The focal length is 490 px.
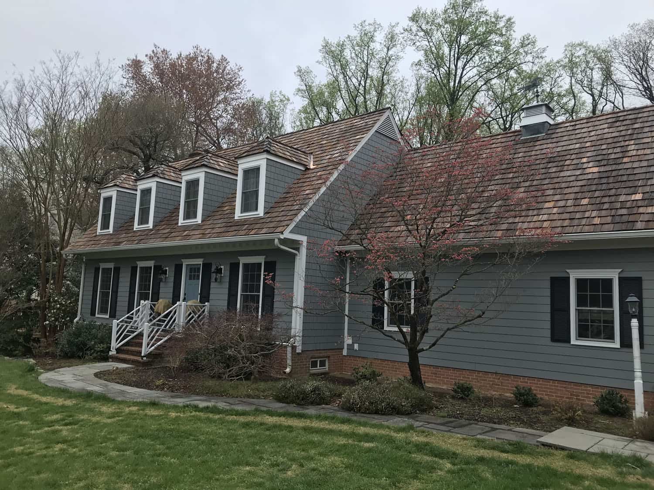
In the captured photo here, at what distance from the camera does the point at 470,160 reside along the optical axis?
9375 mm

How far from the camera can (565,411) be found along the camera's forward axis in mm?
7727

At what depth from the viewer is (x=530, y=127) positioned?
483 inches

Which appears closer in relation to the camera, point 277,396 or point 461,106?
point 277,396

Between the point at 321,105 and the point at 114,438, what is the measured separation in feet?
82.8

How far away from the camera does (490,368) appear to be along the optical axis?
33.0 feet

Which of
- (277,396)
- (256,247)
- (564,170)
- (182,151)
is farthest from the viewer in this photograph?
(182,151)

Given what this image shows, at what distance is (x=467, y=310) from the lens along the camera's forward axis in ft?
30.9

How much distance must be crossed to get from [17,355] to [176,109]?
1380 cm

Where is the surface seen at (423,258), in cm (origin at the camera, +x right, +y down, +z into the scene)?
(169, 25, 864)

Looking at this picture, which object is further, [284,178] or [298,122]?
[298,122]

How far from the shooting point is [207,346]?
35.0 feet

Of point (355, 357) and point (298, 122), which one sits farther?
point (298, 122)

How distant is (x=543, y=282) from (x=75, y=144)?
50.3ft

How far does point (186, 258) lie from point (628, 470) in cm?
1238

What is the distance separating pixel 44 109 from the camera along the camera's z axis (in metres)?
16.3

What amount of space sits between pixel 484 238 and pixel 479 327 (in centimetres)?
195

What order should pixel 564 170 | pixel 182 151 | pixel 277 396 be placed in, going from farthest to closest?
pixel 182 151, pixel 564 170, pixel 277 396

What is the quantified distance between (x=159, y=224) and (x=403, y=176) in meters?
8.31

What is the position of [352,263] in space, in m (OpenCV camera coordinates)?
(0.56, 0.39, 10.56)

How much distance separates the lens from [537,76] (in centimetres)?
2395

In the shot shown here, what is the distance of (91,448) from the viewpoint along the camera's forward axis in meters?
5.82

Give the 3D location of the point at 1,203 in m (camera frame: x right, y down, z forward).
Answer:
(-12.66, -1.61, 19.16)
